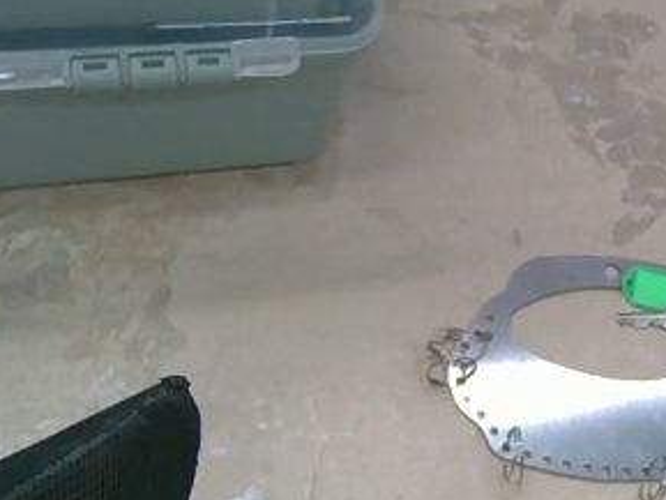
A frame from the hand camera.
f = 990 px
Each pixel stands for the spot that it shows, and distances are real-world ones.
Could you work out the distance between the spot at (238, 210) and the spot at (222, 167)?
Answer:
2 cm
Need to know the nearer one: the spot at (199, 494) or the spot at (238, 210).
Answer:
the spot at (199, 494)
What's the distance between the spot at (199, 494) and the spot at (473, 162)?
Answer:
22 cm
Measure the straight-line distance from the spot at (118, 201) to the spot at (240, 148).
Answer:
6 cm
